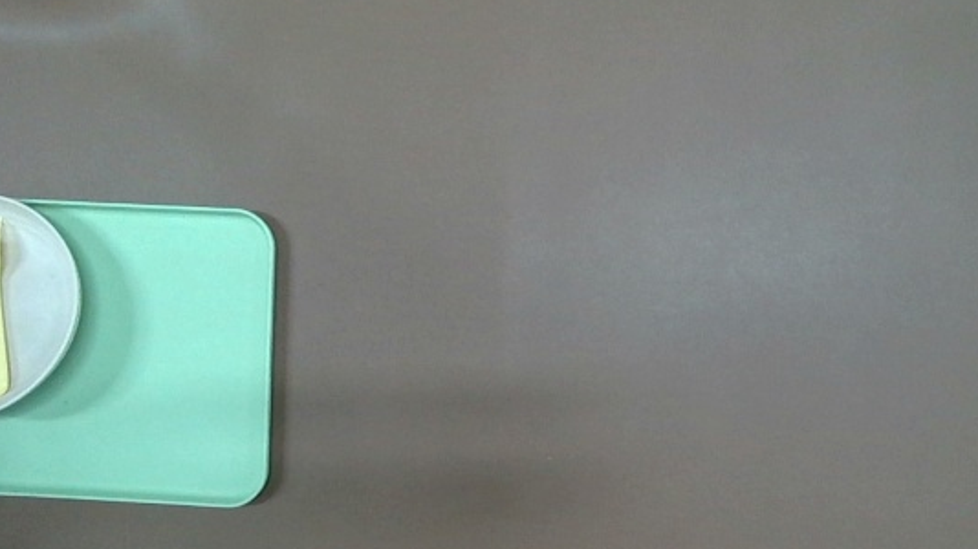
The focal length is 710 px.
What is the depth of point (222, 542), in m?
0.64
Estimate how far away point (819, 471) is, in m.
0.62
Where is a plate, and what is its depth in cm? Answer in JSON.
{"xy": [39, 271], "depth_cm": 62.9}
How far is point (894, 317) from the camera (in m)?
0.62
